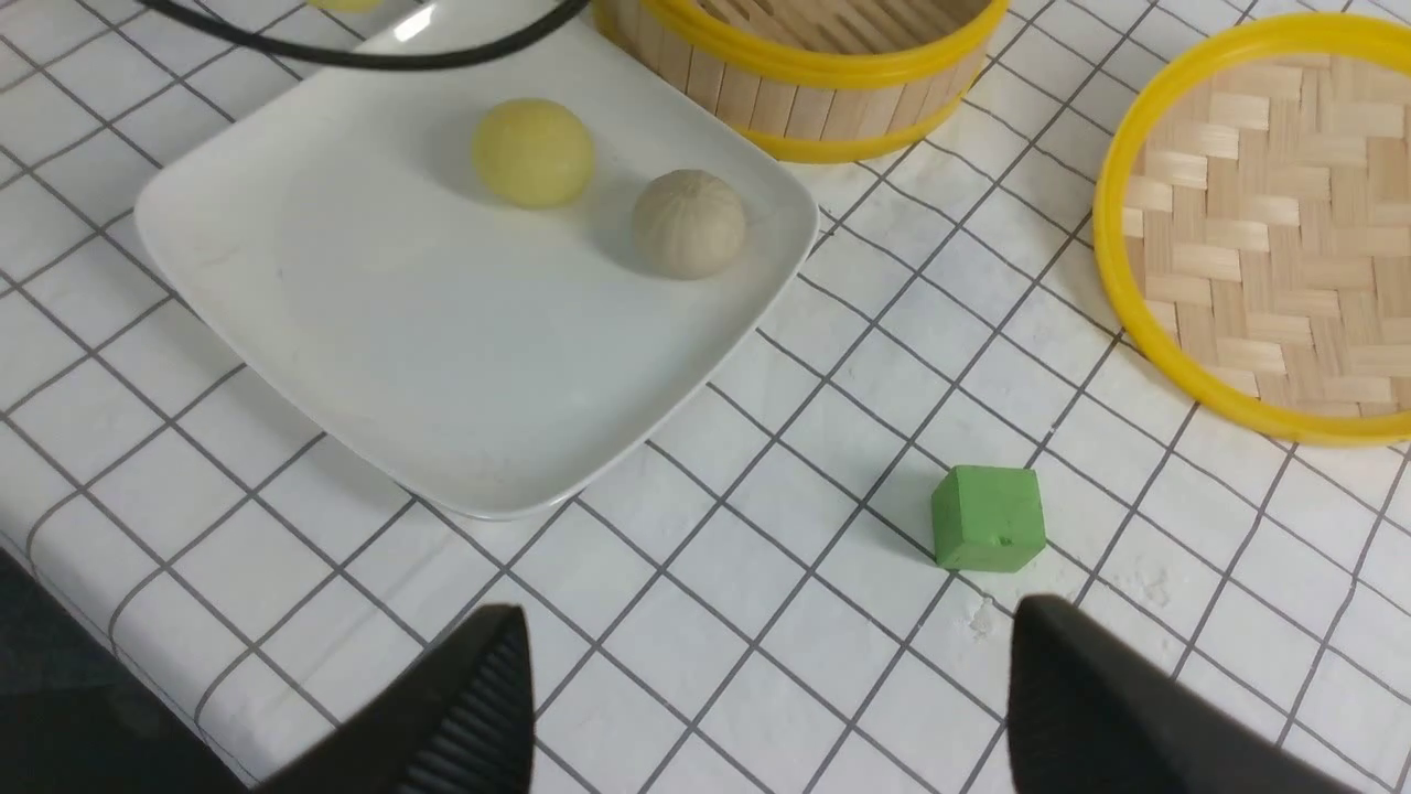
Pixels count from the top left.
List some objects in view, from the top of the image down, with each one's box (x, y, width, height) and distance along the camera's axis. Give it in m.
white plate: [137, 0, 681, 519]; 0.431 m
bamboo steamer basket: [594, 0, 414, 163]; 0.467 m
woven bamboo lid: [1122, 54, 289, 363]; 0.502 m
yellow-green ball: [472, 99, 122, 109]; 0.443 m
beige ball: [632, 170, 114, 109]; 0.437 m
green cube: [931, 465, 115, 107]; 0.391 m

